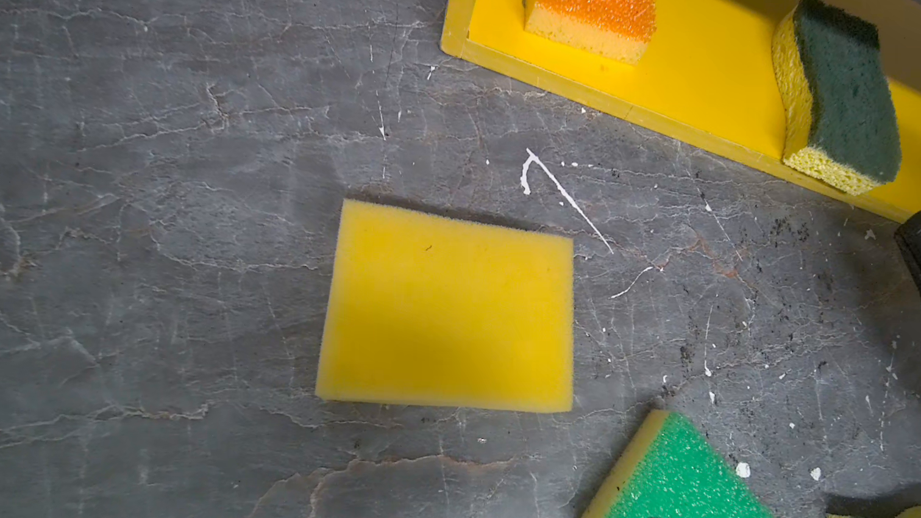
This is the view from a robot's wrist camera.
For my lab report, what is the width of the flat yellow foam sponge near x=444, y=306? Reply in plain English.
About 3.8 in, judging by the image.

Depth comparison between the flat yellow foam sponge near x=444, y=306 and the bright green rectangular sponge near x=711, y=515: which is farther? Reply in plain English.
The bright green rectangular sponge is further.

